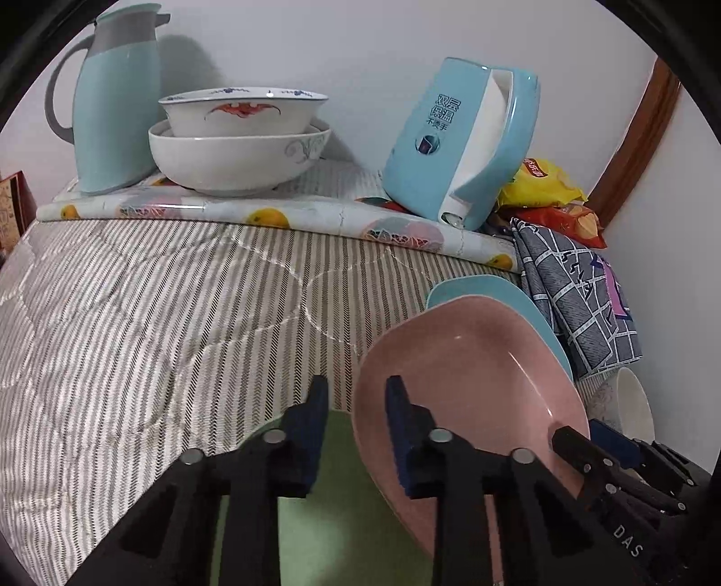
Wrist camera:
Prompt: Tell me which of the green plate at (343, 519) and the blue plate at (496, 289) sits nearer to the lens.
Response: The green plate is in front.

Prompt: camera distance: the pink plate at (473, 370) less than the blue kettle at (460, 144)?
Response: Yep.

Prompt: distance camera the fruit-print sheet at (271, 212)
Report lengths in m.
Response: The depth is 0.216 m.

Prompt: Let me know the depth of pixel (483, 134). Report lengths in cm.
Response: Close to 19.3 cm.

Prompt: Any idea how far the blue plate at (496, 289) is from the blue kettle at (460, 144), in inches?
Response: Just about 5.7 in.

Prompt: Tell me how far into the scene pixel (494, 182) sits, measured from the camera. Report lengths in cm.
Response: It's 20.3 cm away.

